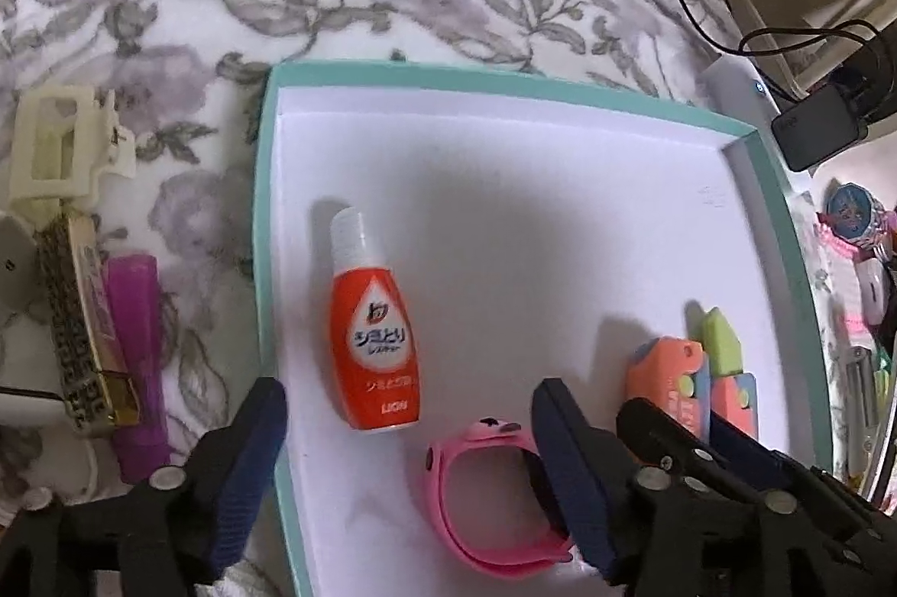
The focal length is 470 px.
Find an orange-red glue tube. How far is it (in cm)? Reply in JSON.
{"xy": [371, 333], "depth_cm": 14.6}
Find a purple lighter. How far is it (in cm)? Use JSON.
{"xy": [142, 450], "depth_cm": 12.9}
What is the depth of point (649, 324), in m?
0.198
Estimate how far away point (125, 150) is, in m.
0.160
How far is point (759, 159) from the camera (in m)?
0.236
